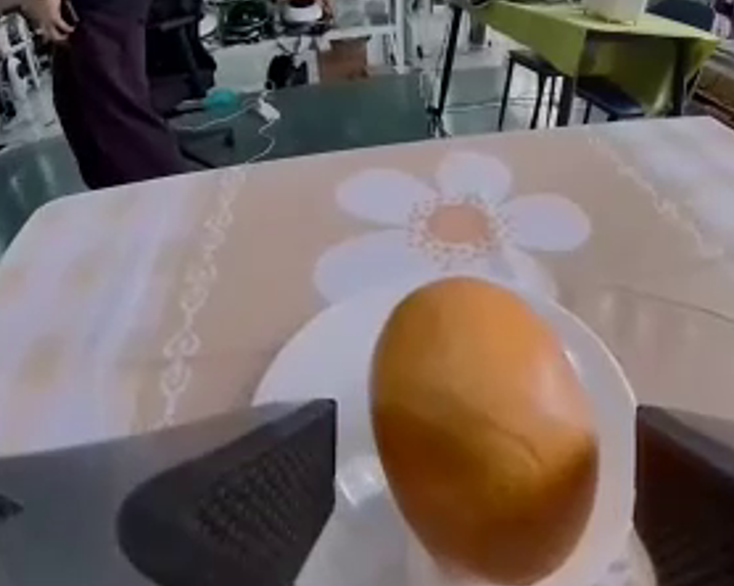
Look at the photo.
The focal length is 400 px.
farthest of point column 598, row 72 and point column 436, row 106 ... Point column 436, row 106.
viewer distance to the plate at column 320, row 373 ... 18.0 centimeters.
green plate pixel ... Green plate not visible.
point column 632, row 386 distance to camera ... 14.9 centimeters.
